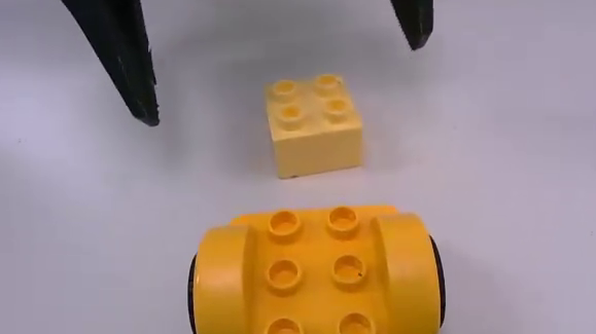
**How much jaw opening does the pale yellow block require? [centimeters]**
roughly 3.2 centimetres

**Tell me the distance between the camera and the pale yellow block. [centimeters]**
roughly 14.7 centimetres

